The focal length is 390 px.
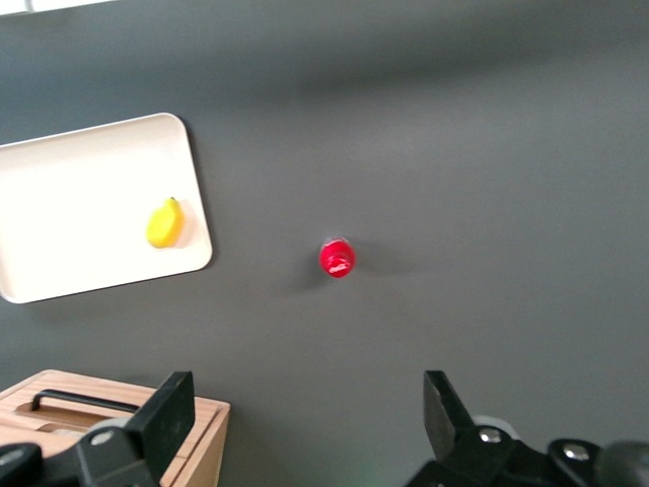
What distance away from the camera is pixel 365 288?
26.48 inches

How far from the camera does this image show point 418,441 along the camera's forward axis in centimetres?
69.8

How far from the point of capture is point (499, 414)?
0.694m

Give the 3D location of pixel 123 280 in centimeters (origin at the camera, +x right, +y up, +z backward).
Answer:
(-35.5, -6.3, -66.9)

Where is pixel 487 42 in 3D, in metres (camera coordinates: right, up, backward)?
(0.259, 0.331, -0.634)

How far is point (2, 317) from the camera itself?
0.675m

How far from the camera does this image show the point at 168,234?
0.630 m

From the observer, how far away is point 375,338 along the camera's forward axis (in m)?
0.681

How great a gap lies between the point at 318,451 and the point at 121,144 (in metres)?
0.635

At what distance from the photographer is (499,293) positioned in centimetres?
67.4

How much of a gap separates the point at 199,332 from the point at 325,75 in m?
0.485

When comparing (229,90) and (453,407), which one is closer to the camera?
(453,407)

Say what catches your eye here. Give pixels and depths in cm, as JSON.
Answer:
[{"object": "tray", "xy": [81, 213], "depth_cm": 65.9}]

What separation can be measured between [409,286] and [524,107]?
0.355 m

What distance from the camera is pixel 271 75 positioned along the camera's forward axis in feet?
2.101

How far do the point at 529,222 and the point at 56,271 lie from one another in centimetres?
81.8

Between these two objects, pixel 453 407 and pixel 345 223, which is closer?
pixel 453 407
